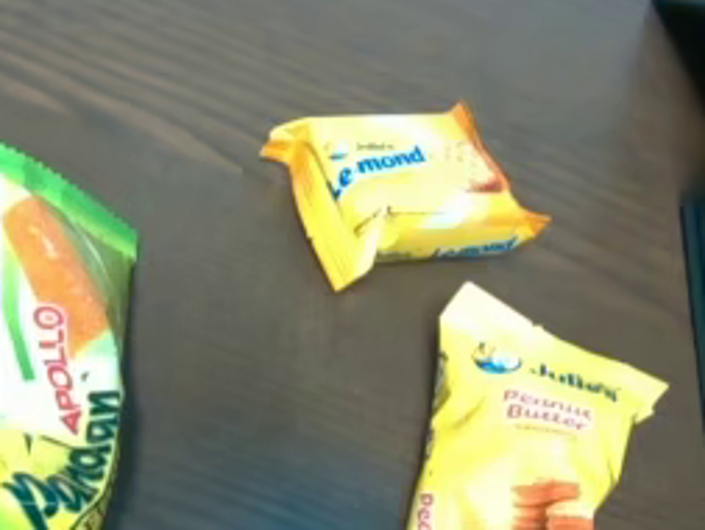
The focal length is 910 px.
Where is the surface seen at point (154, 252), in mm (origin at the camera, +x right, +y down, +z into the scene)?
(-61, -4, 274)

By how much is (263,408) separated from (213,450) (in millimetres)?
21

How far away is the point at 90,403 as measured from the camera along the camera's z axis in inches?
7.89

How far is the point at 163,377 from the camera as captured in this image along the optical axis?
0.802 feet

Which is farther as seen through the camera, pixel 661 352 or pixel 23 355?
pixel 661 352

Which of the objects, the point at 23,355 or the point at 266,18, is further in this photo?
the point at 266,18

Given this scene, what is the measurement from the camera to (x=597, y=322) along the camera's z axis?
0.321 meters

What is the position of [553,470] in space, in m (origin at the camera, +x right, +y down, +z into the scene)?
(0.047, 0.050, 0.226)

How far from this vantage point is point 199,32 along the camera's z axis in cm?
35.5

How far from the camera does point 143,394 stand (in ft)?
0.783

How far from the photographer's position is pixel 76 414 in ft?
0.651

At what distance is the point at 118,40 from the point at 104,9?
1.8 centimetres

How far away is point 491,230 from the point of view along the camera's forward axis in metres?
0.307

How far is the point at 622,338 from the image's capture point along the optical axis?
1.045ft

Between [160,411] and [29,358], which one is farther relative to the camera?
[160,411]

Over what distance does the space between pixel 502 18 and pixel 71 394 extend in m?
0.301

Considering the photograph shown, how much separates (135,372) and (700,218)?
0.721 feet

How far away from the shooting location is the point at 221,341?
26.0cm

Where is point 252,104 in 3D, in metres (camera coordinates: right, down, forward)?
(-0.038, -0.058, 0.336)

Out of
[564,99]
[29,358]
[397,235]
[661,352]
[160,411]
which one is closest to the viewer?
[29,358]

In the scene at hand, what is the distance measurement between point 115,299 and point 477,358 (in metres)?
0.099

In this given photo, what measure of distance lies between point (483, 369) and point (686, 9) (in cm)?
27.1

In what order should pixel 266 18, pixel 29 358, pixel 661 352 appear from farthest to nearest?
pixel 266 18, pixel 661 352, pixel 29 358
